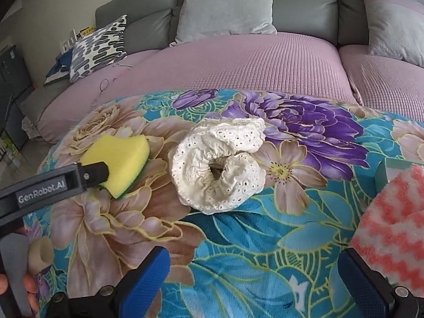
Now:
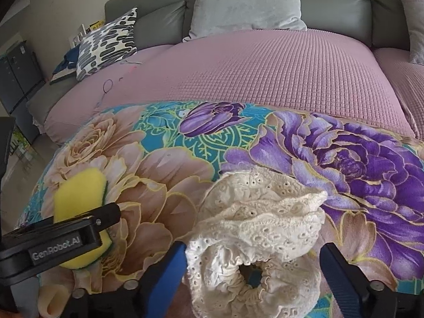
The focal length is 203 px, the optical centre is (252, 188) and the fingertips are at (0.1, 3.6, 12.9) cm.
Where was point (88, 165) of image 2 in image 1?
[98, 135]
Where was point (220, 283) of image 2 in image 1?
[197, 178]
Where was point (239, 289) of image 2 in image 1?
[210, 182]
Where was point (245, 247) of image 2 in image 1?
[212, 140]
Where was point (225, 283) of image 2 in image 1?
[201, 177]
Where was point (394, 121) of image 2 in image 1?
[341, 96]
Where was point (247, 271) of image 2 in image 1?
[216, 172]
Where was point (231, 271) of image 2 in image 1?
[205, 167]
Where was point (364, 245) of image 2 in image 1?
[297, 157]
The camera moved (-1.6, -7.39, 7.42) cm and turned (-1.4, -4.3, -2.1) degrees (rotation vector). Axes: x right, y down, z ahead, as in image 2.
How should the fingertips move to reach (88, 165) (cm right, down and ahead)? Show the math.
Same point in image 1: (98, 135)
Lens distortion: too large to triangulate
Depth ≈ 20.8 cm
Right of the camera ≈ -22.4 cm
Down from the camera ≈ -3.2 cm
From the fingertips = (right, down, depth) - fingertips = (-22.4, -3.2, 20.8) - (0.1, 3.6, 12.9) = (-22.5, -6.8, 7.9) cm
Between the fingers? no
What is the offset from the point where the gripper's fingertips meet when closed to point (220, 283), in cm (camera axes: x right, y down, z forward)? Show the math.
Same point in image 1: (197, 178)
Lens distortion: too large to triangulate
Depth ≈ 10.9 cm
Right of the camera ≈ -1.9 cm
Down from the camera ≈ 5.6 cm
From the fingertips = (right, down, depth) - fingertips = (-1.9, 5.6, 10.9) - (0.1, 3.6, 12.9) = (-2.0, 2.0, -2.0) cm
Between the fingers? maybe
